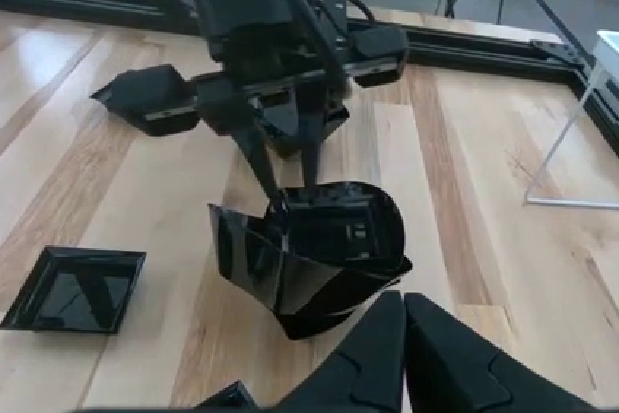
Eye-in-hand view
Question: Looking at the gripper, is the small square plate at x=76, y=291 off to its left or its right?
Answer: Left, no doubt.

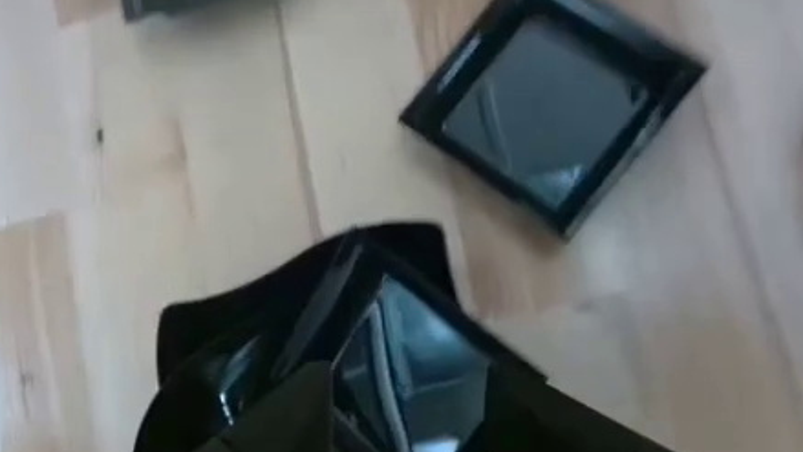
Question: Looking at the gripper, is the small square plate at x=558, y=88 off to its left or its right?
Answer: Right, no doubt.

